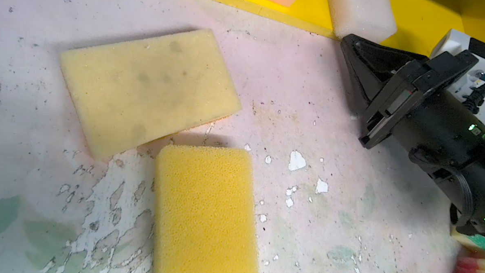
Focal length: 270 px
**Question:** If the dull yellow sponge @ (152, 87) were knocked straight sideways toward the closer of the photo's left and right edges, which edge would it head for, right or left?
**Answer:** left

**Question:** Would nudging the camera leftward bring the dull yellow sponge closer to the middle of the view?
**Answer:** yes

